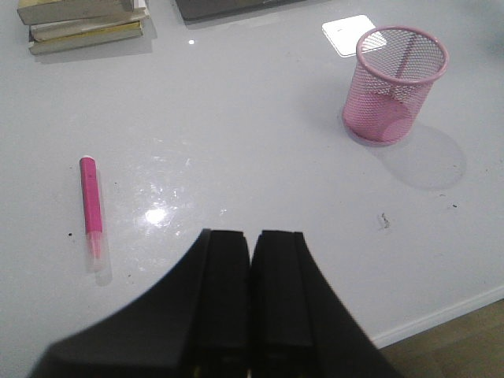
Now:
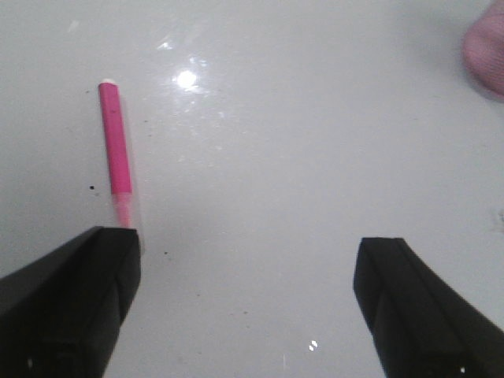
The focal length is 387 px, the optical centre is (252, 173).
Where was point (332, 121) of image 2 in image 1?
[255, 169]
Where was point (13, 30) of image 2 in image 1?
[16, 134]
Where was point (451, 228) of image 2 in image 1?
[351, 232]
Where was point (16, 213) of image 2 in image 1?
[8, 259]
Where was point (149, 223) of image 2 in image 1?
[116, 254]
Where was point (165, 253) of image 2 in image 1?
[129, 275]
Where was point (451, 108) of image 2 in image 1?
[339, 152]
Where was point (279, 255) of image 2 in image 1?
hidden
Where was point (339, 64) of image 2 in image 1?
[257, 133]
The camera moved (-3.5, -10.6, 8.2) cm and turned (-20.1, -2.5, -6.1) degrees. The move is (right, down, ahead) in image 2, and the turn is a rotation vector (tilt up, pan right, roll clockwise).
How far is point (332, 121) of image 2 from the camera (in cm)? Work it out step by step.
Match in image 1: (255, 169)
Lens distortion: small
With the camera's turn undone = (255, 169) rotated by (20.1, 2.5, 6.1) degrees = (281, 28)
Shift in y = 28 - 121 = -93 px
Pixels from centre = 28 - 173 = -145 px
Depth = (focal length * move down - pixels from centre * move ahead) / shift = (387 * (-10.6) - (-145) * 8.2) / (-93) = (-4102.2 - (-1189)) / (-93) = -2913.2 / (-93) = 31.3 cm
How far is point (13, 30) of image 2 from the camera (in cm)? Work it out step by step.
Match in image 1: (16, 134)
Lens distortion: small
With the camera's turn undone = (16, 134) rotated by (20.1, 2.5, 6.1) degrees = (27, -39)
Shift in y = -39 - 30 = -69 px
Pixels from centre = -39 - 173 = -212 px
Depth = (focal length * move down - pixels from centre * move ahead) / shift = (387 * (-10.6) - (-212) * 8.2) / (-69) = (-4102.2 - (-1738.4)) / (-69) = -2363.8 / (-69) = 34.3 cm
